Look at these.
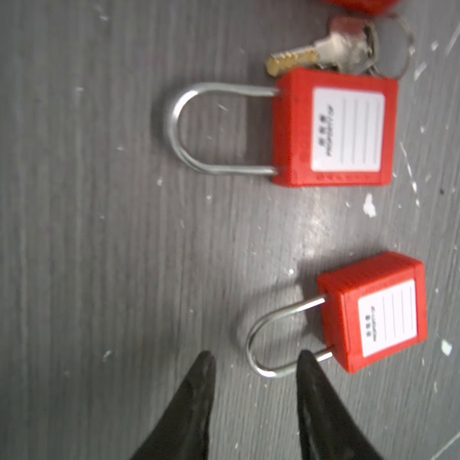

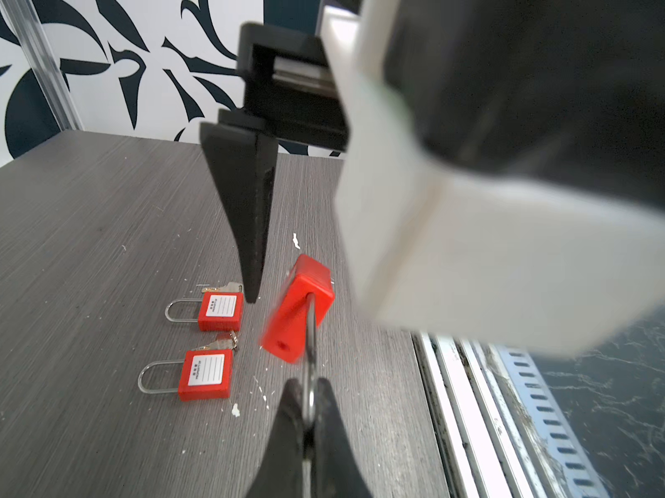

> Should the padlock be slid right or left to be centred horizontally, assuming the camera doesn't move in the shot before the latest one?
left
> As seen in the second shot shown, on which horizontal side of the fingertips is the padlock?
left
